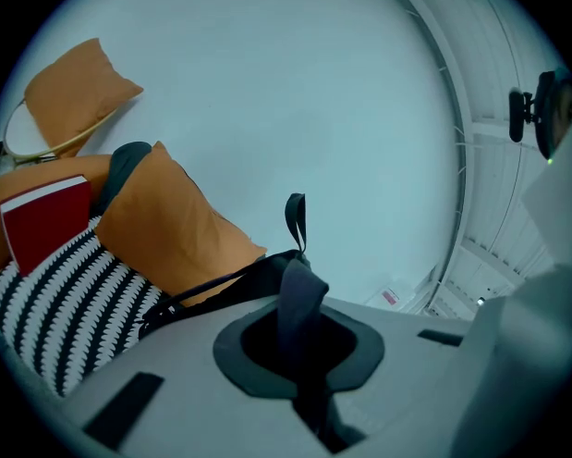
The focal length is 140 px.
Input: How far back from the lens is the surface at 336,245?
(A) 157 cm
(B) 44 cm
(C) 84 cm
Output: C
Input: Is the surface at 411,206 at less than 200 cm from the camera?
(A) Yes
(B) No
Output: A
Input: Between the surface at 405,195 and the surface at 249,114, which is at greater depth?
(A) the surface at 249,114
(B) the surface at 405,195
Output: B
Input: Give me the range from the camera to the surface at 362,165.
(A) 40 cm
(B) 107 cm
(C) 66 cm
Output: C
Input: How far away from the viewer does the surface at 316,156 sit?
(A) 99 cm
(B) 58 cm
Output: B
Input: How much is the distance from the surface at 405,195 to the surface at 316,156?
(A) 42 cm
(B) 147 cm
(C) 23 cm
(D) 79 cm
Output: D
Input: Depth reading at the surface at 347,196?
(A) 71 cm
(B) 48 cm
(C) 105 cm
(D) 155 cm
Output: A
Input: The surface at 249,114 is how far from the surface at 347,196?
(A) 62 cm
(B) 42 cm
(C) 29 cm
(D) 20 cm
Output: A
